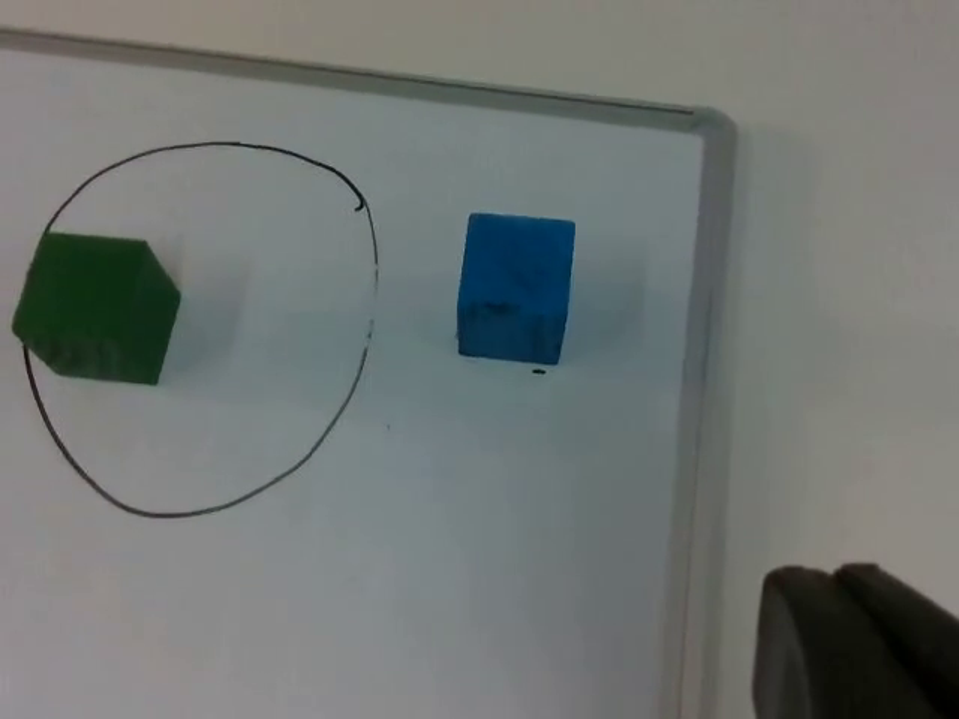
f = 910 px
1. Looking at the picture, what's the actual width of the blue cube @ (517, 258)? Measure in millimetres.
approximately 48 mm
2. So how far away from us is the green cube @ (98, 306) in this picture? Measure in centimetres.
approximately 40.1 cm
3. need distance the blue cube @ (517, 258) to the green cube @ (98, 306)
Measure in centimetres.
approximately 18.5 cm
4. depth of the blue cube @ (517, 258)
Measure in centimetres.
approximately 40.4 cm
